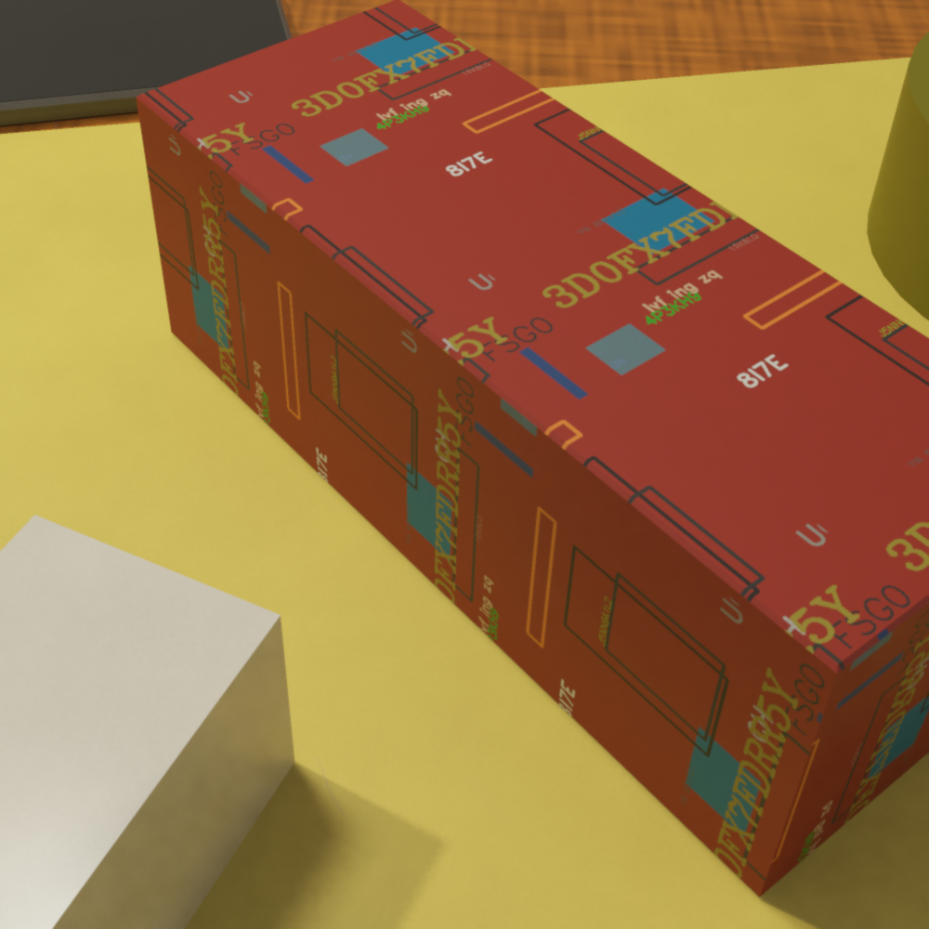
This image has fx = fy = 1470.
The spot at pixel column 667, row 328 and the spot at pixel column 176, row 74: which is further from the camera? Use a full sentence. Of the two, the spot at pixel column 667, row 328 and the spot at pixel column 176, row 74, the farther is the spot at pixel column 176, row 74.
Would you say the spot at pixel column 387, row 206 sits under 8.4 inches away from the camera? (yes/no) no
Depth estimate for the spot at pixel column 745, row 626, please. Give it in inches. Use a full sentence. Seen from the camera, the spot at pixel column 745, row 626 lies at a depth of 9.1 inches.
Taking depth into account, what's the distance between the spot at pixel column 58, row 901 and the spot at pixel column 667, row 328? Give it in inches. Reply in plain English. Straight-line distance, the spot at pixel column 58, row 901 to the spot at pixel column 667, row 328: 5.7 inches.
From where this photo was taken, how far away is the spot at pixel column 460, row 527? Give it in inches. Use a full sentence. From the viewpoint of this photo, the spot at pixel column 460, row 527 is 11.6 inches away.
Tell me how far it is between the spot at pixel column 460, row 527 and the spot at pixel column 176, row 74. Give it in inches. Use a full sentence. The estimated distance from the spot at pixel column 176, row 74 to the spot at pixel column 460, row 527 is 8.6 inches.
